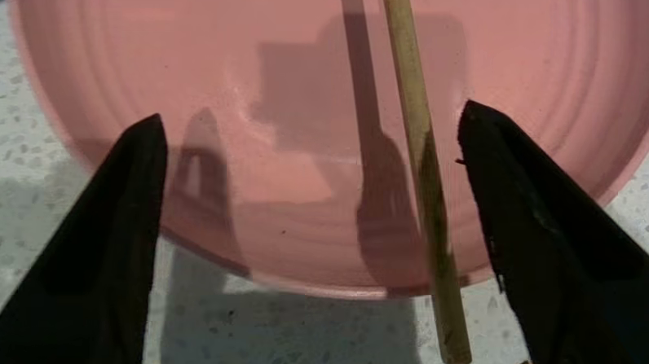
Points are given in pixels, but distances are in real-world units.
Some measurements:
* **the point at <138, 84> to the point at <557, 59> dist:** 5.3 inches
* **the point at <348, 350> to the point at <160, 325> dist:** 2.2 inches
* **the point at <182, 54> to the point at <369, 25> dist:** 2.4 inches
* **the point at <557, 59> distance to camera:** 7.0 inches
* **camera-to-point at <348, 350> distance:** 6.3 inches
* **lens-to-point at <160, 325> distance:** 6.1 inches
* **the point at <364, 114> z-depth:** 6.7 inches
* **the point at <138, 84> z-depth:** 6.3 inches
